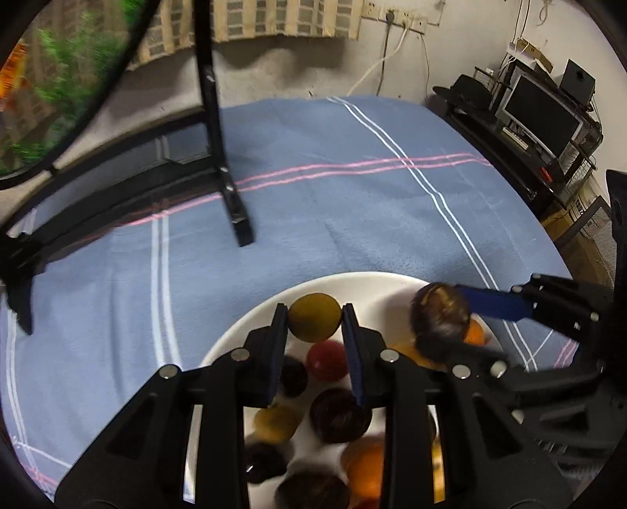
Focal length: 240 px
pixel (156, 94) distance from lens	55.4 centimeters.
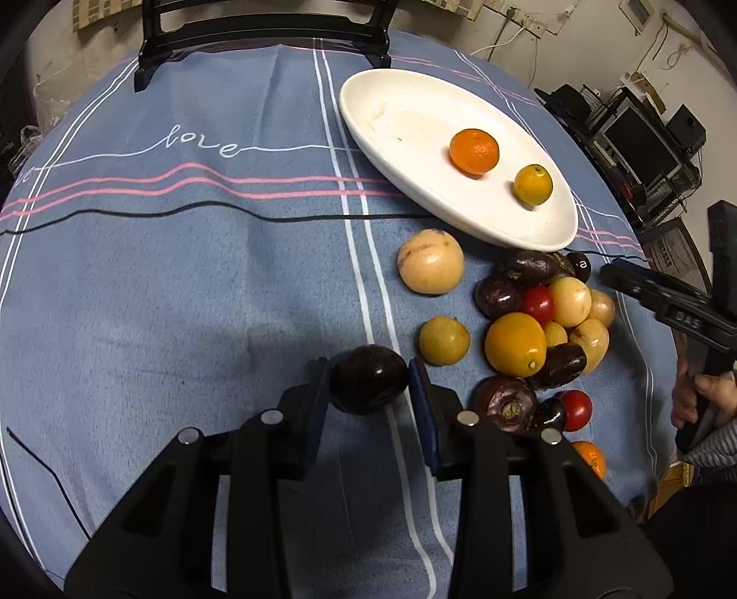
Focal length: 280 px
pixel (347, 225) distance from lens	17.8 centimeters.
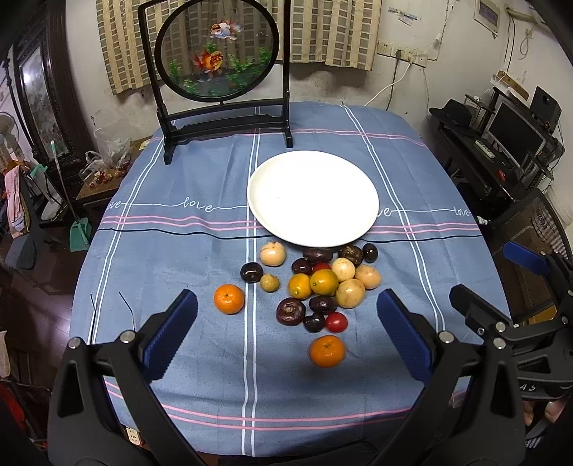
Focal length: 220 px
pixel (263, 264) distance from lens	36.3 centimeters.
